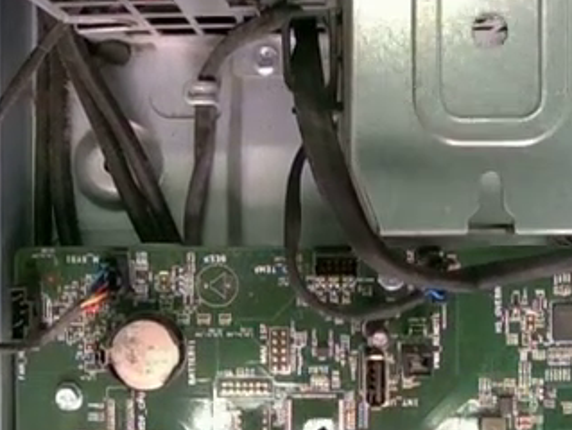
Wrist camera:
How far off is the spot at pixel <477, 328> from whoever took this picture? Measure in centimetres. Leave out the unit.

21

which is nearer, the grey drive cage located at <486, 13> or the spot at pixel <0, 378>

grey drive cage located at <486, 13>

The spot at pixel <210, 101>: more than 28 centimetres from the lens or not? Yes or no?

No.

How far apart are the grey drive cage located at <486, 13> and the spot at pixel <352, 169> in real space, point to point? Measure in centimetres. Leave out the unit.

4

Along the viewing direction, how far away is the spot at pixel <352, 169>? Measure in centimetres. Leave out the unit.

12

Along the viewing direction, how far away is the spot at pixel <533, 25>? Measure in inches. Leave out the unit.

5

